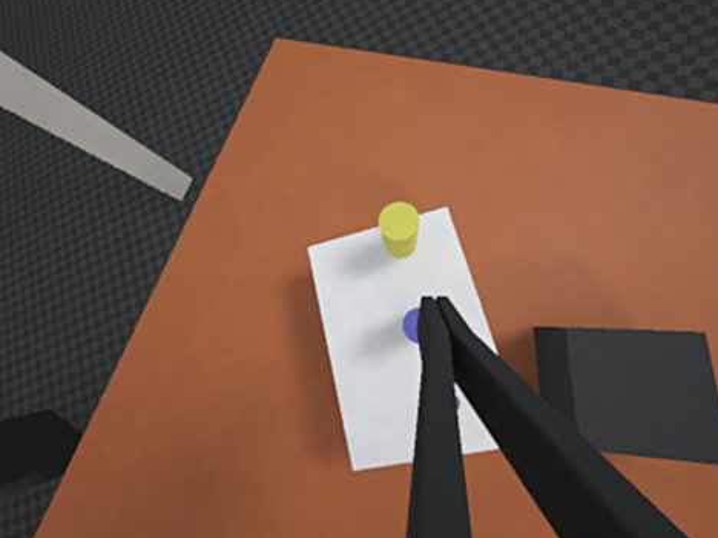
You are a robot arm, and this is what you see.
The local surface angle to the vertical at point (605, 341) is 90°.
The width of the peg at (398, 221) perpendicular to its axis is 2.3 centimetres.
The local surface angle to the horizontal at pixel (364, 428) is 0°.
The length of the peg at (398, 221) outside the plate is 5.0 centimetres.
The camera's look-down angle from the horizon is 76°.
